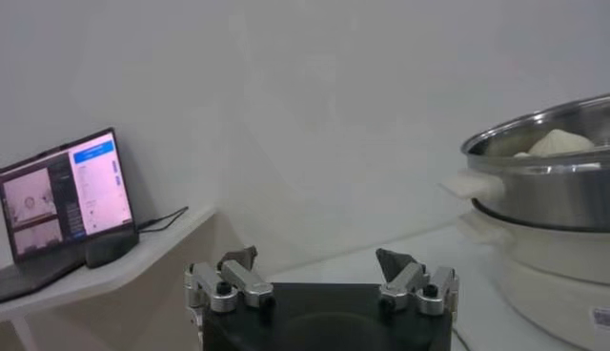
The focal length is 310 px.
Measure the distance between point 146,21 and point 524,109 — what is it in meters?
0.839

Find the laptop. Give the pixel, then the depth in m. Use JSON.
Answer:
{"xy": [68, 196], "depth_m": 0.754}

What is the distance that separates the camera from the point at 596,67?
60.2 cm

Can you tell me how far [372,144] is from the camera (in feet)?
2.260

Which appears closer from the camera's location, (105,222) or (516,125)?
(516,125)

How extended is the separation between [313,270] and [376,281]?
0.578 feet

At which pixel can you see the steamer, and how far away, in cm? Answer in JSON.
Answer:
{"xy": [542, 180], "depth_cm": 28.2}

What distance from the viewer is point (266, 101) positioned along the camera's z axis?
698 mm

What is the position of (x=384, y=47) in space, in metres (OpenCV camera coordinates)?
(0.162, -0.269, 0.649)

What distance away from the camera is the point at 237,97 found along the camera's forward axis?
705mm

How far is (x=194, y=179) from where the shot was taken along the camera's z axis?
75.3cm

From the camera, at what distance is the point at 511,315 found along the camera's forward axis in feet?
1.321

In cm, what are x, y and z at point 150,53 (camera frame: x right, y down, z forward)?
(-35.7, -28.0, 71.1)

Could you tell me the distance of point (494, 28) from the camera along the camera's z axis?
2.029 ft

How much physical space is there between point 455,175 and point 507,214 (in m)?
0.075

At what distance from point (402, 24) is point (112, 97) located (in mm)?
678

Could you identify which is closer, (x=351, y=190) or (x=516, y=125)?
(x=516, y=125)

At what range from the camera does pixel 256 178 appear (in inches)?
28.86

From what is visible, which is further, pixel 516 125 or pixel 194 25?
pixel 194 25
